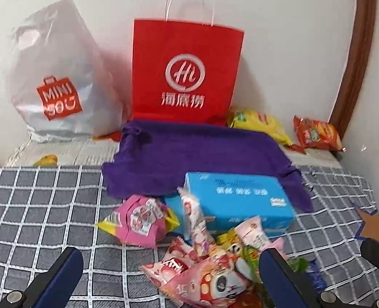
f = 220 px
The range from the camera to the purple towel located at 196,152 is 480 millimeters.
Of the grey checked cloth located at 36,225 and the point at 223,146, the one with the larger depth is the point at 223,146.
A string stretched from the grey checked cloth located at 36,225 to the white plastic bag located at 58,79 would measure 283 millimeters.
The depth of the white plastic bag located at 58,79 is 375 millimeters.
